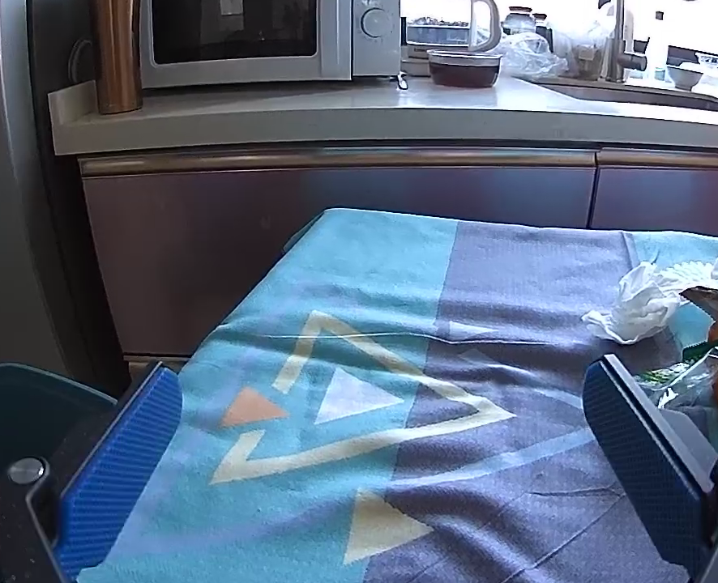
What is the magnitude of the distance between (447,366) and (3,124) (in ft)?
1.835

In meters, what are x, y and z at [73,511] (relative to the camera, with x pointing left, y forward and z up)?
(0.048, 0.069, -0.039)

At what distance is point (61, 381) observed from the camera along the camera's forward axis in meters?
0.332

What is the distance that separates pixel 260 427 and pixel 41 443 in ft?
0.876

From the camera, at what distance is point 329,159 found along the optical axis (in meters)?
0.604

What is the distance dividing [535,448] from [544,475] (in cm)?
1.8

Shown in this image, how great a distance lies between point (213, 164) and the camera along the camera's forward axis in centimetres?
59.7

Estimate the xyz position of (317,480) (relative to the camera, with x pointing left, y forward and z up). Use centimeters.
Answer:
(1.9, 21.5, -8.6)

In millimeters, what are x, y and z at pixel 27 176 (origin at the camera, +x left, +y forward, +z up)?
(428, 526, 131)

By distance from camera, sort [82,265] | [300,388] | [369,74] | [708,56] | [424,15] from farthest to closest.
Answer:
1. [708,56]
2. [424,15]
3. [369,74]
4. [82,265]
5. [300,388]

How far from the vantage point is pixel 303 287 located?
0.362 metres

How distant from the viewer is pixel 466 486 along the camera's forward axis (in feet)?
0.690

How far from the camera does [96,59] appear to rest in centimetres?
56.7

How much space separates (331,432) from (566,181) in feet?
1.787

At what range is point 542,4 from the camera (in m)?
1.067

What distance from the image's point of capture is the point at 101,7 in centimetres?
52.6

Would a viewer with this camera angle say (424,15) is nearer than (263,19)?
No

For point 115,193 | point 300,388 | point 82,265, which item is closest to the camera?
point 300,388

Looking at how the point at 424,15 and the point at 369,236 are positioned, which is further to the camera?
the point at 424,15

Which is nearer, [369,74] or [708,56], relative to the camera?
[369,74]

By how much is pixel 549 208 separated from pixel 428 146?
19.8 centimetres

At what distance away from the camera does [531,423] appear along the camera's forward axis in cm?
24.4

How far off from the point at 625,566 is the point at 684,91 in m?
1.334
